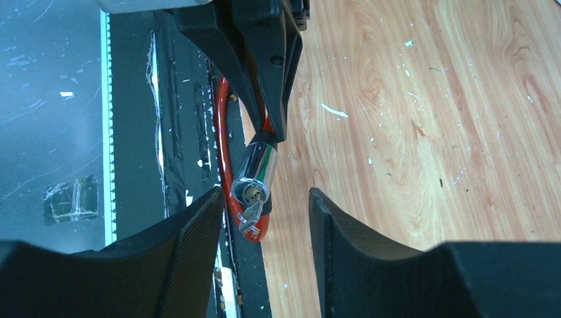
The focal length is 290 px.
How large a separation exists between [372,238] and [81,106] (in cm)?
36.8

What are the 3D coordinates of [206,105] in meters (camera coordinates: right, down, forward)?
(-0.085, -0.062, 0.337)

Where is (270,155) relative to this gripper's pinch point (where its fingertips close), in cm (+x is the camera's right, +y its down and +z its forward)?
(0.1, -2.1, 4.6)

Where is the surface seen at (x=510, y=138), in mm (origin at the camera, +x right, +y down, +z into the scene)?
(275, -22, 332)

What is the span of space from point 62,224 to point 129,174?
85 mm

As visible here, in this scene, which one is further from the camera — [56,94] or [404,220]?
[56,94]

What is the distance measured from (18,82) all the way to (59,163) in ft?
0.39

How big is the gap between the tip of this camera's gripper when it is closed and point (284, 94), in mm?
96

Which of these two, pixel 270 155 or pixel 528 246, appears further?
pixel 270 155

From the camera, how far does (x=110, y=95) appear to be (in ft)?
1.10

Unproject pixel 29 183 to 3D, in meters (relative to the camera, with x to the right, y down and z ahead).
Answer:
(-0.274, 0.028, 0.310)

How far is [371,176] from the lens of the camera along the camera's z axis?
1.051 ft

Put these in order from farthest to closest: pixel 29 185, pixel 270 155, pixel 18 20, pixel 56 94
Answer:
pixel 18 20 > pixel 56 94 > pixel 29 185 > pixel 270 155

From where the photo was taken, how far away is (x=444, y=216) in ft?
1.02

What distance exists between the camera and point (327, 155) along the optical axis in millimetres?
325

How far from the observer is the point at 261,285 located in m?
0.31

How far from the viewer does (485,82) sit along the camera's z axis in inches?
13.72

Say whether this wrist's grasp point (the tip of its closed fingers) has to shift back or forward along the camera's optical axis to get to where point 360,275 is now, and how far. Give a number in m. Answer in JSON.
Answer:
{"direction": "back", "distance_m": 0.095}

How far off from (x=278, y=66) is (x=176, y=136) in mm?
201

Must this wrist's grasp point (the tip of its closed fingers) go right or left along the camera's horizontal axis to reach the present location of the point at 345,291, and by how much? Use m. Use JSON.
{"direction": "right", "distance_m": 0.021}

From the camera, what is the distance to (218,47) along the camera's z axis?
150 millimetres

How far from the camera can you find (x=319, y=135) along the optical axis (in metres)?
0.33

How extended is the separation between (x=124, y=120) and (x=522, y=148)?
0.47 metres

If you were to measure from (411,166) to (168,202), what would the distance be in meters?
0.28

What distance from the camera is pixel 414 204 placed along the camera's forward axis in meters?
0.31

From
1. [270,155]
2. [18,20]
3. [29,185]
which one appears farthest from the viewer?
[18,20]
